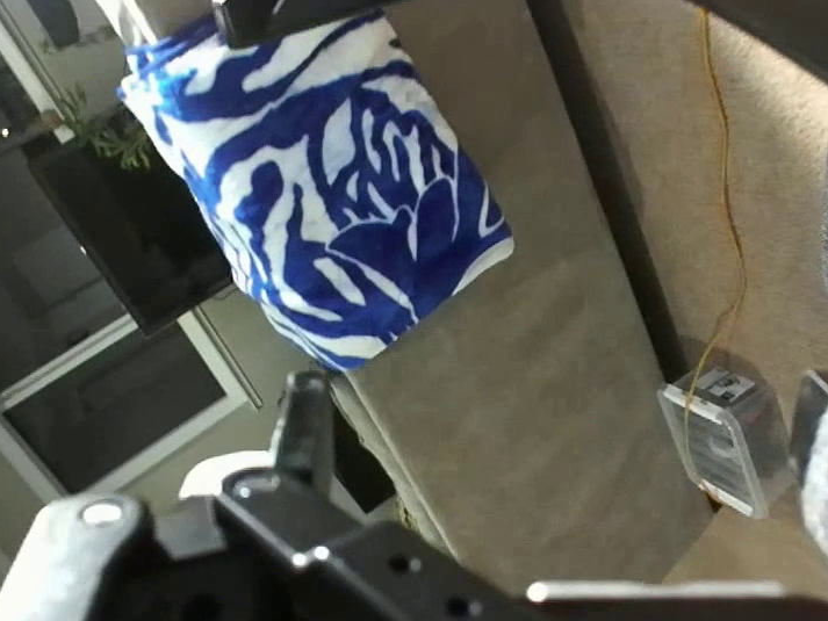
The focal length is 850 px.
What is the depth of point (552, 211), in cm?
174.3
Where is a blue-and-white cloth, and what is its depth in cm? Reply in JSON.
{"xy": [295, 124], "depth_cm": 131.7}
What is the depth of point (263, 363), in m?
4.607
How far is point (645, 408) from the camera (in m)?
2.006
